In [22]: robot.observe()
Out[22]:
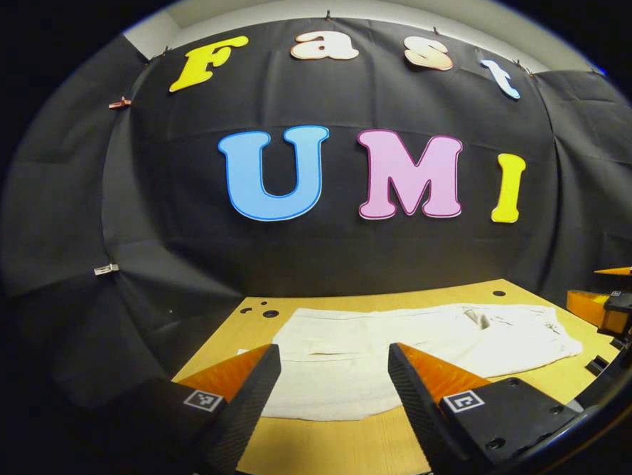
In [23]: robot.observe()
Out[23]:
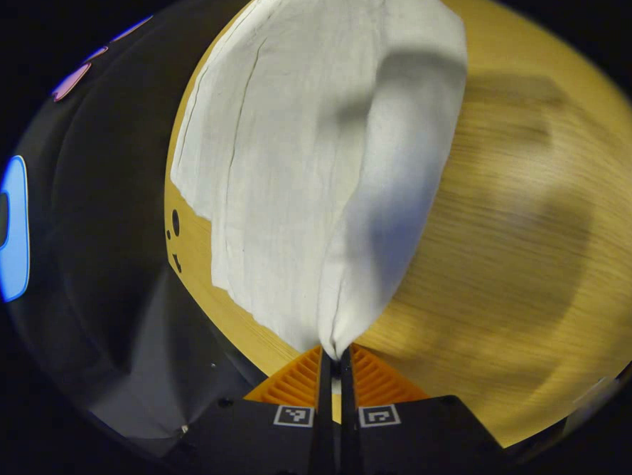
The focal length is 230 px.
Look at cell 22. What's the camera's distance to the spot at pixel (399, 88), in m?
0.533 meters
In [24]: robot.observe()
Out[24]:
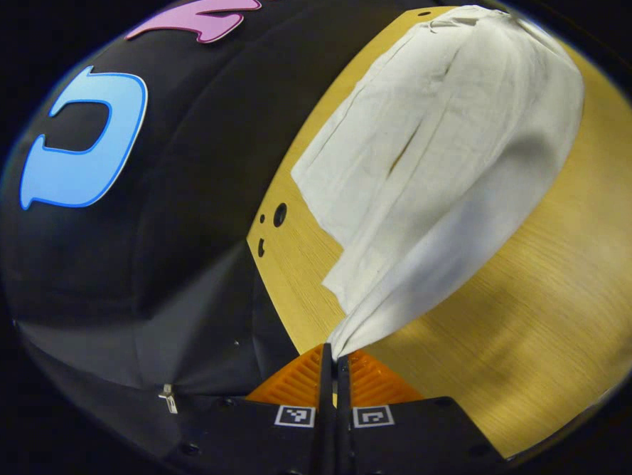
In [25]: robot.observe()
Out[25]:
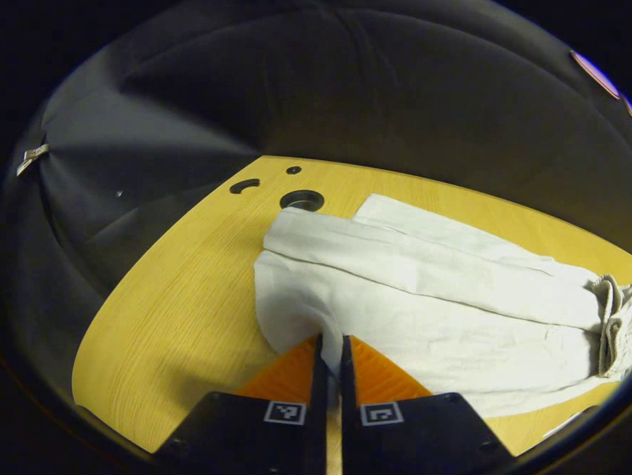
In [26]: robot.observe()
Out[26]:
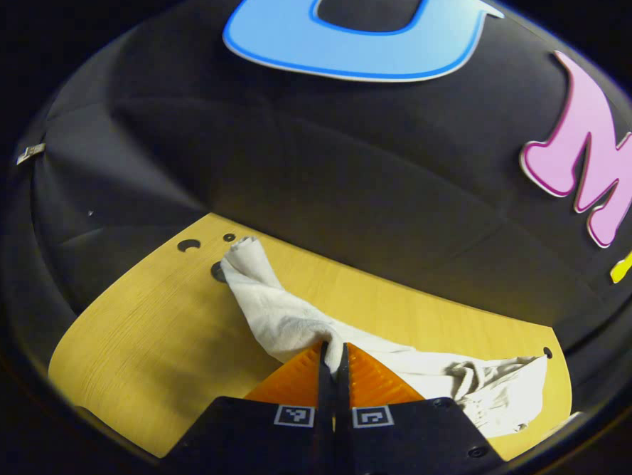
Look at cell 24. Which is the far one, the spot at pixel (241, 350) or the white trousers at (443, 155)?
the spot at pixel (241, 350)
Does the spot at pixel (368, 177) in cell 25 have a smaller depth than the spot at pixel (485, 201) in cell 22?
yes
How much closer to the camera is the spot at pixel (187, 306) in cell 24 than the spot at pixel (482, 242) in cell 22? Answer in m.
0.137 meters
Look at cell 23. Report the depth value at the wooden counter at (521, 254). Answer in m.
0.066 meters
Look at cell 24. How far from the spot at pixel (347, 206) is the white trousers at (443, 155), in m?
0.159 meters
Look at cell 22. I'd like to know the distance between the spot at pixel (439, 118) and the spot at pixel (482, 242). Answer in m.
0.511 meters
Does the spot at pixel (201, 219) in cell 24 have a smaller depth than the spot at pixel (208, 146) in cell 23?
no
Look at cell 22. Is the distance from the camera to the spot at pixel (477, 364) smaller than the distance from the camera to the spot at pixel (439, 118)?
yes
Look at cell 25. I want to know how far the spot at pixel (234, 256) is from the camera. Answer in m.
0.213 meters
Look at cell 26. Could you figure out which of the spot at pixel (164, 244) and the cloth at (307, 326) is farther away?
the spot at pixel (164, 244)
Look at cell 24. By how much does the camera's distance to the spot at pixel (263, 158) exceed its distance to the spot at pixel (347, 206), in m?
0.181 meters
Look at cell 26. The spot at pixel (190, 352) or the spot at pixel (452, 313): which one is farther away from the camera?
the spot at pixel (452, 313)
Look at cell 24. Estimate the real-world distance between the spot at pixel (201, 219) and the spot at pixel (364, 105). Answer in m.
0.432 meters
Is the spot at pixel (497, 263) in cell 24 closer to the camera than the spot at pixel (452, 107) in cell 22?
yes
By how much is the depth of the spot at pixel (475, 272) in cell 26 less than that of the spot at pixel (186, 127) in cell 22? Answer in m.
0.264 meters
